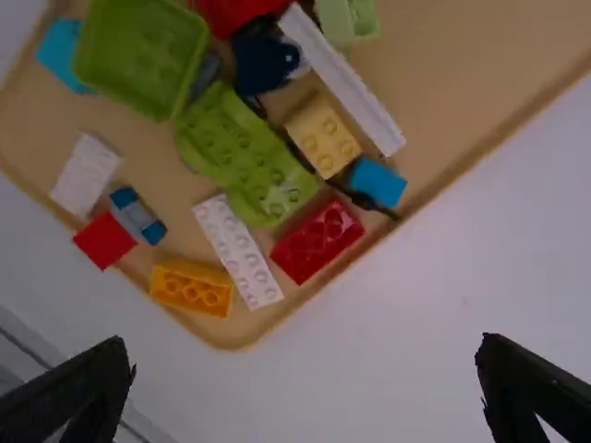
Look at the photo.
In the eye-in-hand camera, the up/down gap between the gripper's aim and the small yellow block near <317, 128> is 1 inch up.
The lateral correction needed for the wooden tray near <463, 69> is to the right.
The fingertips would draw level with the blue block near <372, 179> after a forward move of 6 inches.
Projected onto the approach axis, the distance from the fingertips to the wooden tray near <463, 69> comes to 7 inches.
Judging by the wrist camera, the tool tip reaches alignment with the wooden tray near <463, 69> by moving up.
